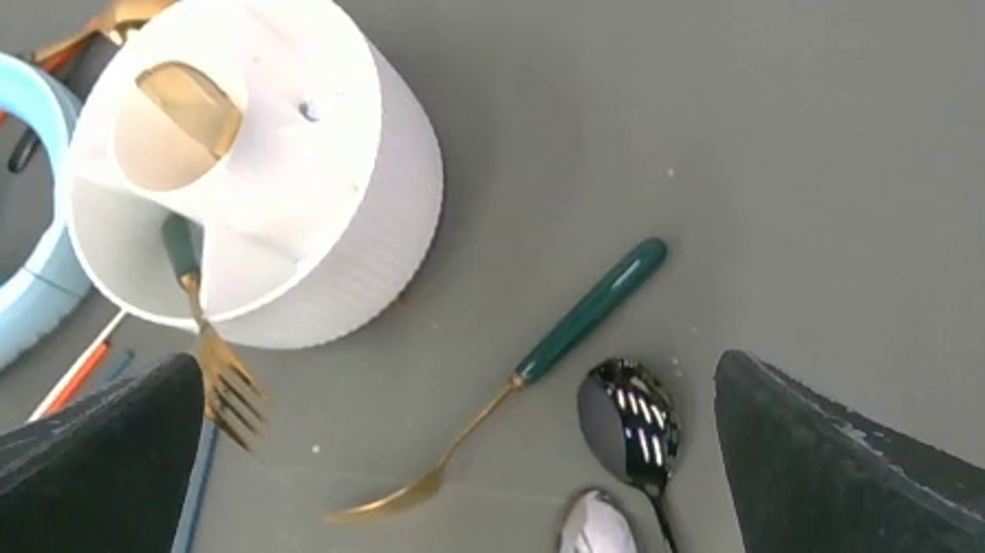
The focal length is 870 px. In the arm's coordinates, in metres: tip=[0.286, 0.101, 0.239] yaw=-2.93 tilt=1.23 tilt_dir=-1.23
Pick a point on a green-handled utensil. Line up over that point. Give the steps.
Green-handled utensil: pixel (633, 272)
Where the gripper would land: (641, 474)
Offset right in the picture ≈ 0.002 m
Offset up in the picture ≈ 0.084 m
Picture right, in the arm's axes = (cos(yaw), sin(yaw)) = (cos(-2.93), sin(-2.93)) = (-0.978, -0.210)
Picture up, in the arm's axes = (-sin(yaw), cos(yaw)) = (0.210, -0.978)
Move = offset right * picture right + offset up * picture up = 0.002 * (-0.978, -0.210) + 0.084 * (0.210, -0.978) = (0.016, -0.083) m
Target = tip + move = (0.286, 0.101) + (0.016, -0.083) = (0.302, 0.018) m
Length of the move = sqrt(0.016^2 + (-0.083)^2) = 0.085 m
Lined up already (within 0.02 m)? 0.085 >= 0.02, so no
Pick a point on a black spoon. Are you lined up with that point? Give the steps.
Black spoon: pixel (626, 415)
Where the gripper would land: (641, 474)
Offset right in the picture ≈ -0.003 m
Offset up in the picture ≈ 0.022 m
Picture right, in the arm's axes = (cos(yaw), sin(yaw)) = (cos(-2.93), sin(-2.93)) = (-0.978, -0.210)
Picture up, in the arm's axes = (-sin(yaw), cos(yaw)) = (0.210, -0.978)
Move = offset right * picture right + offset up * picture up = -0.003 * (-0.978, -0.210) + 0.022 * (0.210, -0.978) = (0.008, -0.021) m
Target = tip + move = (0.286, 0.101) + (0.008, -0.021) = (0.294, 0.080) m
Length of the move = sqrt(0.008^2 + (-0.021)^2) = 0.022 m
Lined up (within 0.02 m)? 0.022 >= 0.02, so no
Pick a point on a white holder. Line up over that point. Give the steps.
White holder: pixel (318, 210)
Where the gripper would land: (641, 474)
Offset right in the picture ≈ -0.107 m
Offset up in the picture ≈ 0.094 m
Picture right, in the arm's axes = (cos(yaw), sin(yaw)) = (cos(-2.93), sin(-2.93)) = (-0.978, -0.210)
Picture up, in the arm's axes = (-sin(yaw), cos(yaw)) = (0.210, -0.978)
Move = offset right * picture right + offset up * picture up = -0.107 * (-0.978, -0.210) + 0.094 * (0.210, -0.978) = (0.124, -0.069) m
Target = tip + move = (0.286, 0.101) + (0.124, -0.069) = (0.410, 0.032) m
Length of the move = sqrt(0.124^2 + (-0.069)^2) = 0.142 m
Lined up already (within 0.02 m)? 0.142 >= 0.02, so no
